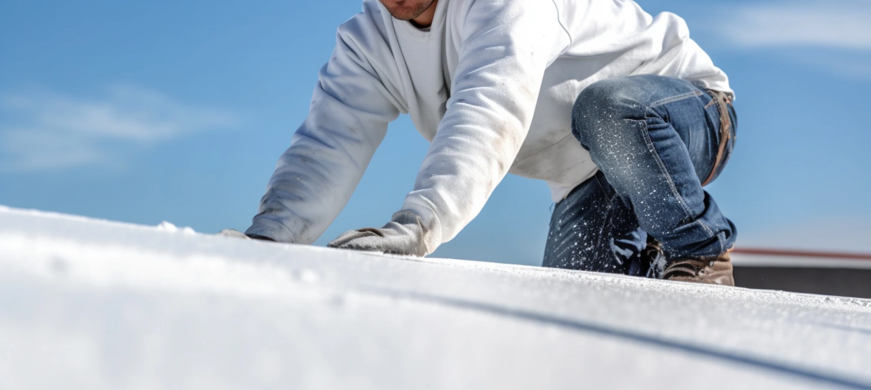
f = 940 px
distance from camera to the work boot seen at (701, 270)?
Approx. 2.30 m
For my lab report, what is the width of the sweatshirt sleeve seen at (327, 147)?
Approx. 0.19 m
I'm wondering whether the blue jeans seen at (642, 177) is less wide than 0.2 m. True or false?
False
